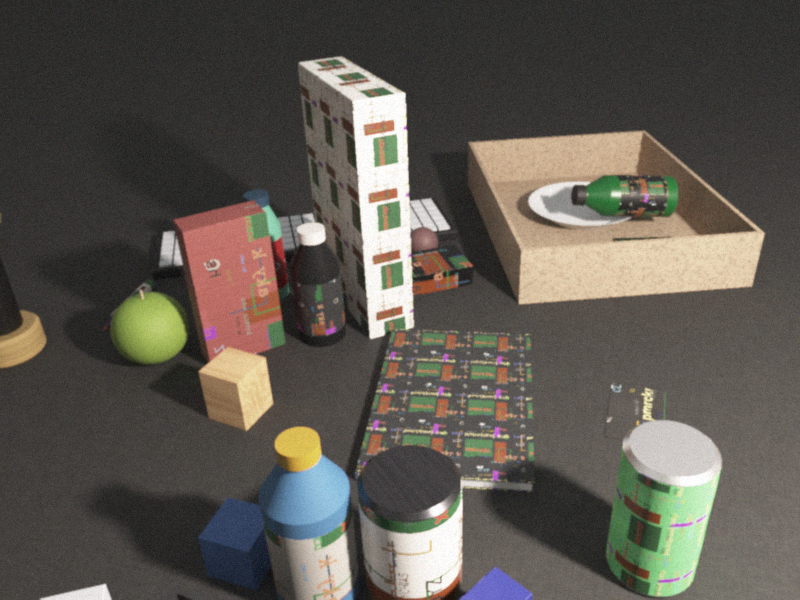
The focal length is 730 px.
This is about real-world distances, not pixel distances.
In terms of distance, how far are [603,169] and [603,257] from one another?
0.42 meters

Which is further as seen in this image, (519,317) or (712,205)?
(712,205)

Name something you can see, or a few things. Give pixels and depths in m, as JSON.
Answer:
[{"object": "ball", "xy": [423, 239], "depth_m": 1.008}, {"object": "cube", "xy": [236, 544], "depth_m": 0.554}]

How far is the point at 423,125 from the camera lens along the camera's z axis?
5.081ft

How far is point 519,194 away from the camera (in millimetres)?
1206

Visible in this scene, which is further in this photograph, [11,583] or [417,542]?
[11,583]

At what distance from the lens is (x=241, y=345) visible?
0.83m

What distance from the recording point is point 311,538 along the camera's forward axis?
1.638 feet

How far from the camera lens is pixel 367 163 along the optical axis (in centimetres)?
75.6

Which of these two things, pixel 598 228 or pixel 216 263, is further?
pixel 598 228

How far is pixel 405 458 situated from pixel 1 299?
1.799 ft

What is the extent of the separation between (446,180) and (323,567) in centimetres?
87.1

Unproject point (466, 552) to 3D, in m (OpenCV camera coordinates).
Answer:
(0.054, 0.204, 0.593)

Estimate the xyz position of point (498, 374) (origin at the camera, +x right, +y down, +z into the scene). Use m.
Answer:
(0.104, 0.079, 0.775)

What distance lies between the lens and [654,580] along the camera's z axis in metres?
0.54

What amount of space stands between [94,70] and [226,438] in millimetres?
1746

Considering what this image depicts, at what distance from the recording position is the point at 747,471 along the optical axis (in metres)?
0.66

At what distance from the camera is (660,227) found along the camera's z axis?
1.08m
